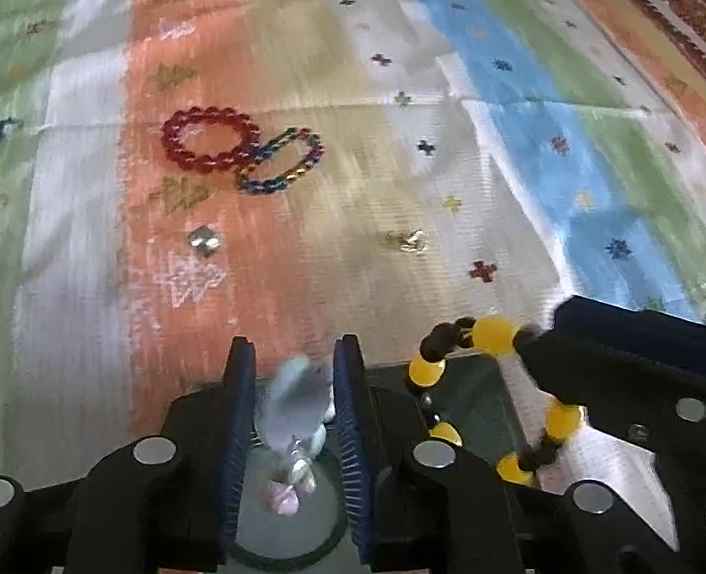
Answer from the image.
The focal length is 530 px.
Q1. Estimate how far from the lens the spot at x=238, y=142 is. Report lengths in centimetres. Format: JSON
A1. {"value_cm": 37.3}

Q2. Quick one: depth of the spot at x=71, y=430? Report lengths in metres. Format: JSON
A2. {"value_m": 0.236}

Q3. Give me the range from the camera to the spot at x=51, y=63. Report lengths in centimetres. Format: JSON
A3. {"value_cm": 37.5}

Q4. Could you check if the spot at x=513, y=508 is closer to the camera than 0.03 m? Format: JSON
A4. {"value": false}

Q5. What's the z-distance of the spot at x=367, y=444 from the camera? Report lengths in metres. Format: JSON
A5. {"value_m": 0.085}

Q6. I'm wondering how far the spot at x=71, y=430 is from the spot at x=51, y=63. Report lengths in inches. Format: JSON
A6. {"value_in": 12.9}

